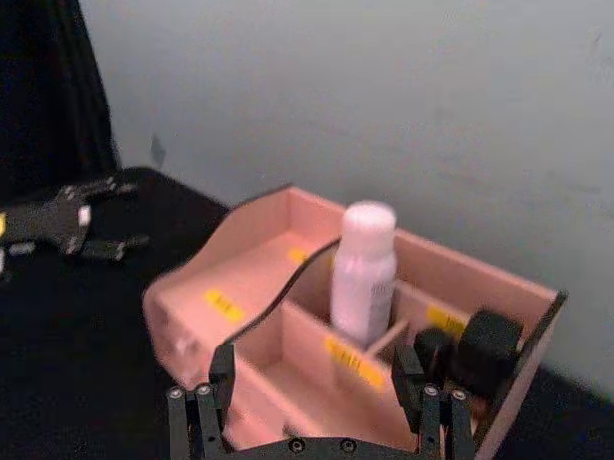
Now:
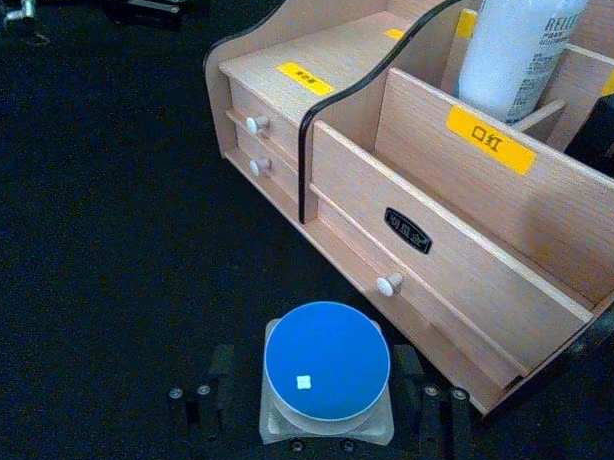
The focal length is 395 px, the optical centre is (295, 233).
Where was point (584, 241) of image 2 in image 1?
hidden
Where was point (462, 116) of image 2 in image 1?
[333, 344]
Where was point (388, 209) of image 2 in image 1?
[285, 424]
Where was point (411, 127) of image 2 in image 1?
[304, 345]
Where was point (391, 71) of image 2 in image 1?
[284, 305]
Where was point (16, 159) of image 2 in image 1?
out of view
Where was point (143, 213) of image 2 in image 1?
[85, 429]
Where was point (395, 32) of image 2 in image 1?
[296, 253]
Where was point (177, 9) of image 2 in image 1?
[121, 255]
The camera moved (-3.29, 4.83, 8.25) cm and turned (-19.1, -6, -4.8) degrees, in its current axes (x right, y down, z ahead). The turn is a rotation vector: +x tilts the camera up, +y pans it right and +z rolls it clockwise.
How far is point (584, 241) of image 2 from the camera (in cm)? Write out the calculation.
In image 1: hidden, so can't triangulate
Depth ≈ 18.3 cm
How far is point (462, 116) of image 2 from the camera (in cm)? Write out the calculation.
In image 1: (333, 344)
Lens distortion: small
Corrected for the turn = (333, 344) rotated by (19.1, 6, 4.8) degrees = (370, 215)
Parallax in y = 215 - 116 = 99 px
Pixels from centre = 215 - 233 = -18 px
Depth = (focal length * move down - pixels from centre * move ahead) / parallax = (395 * 4.83 - (-18) * 8.25) / 99 = (1907.85 - (-148.5)) / 99 = 2056.35 / 99 = 20.8 cm
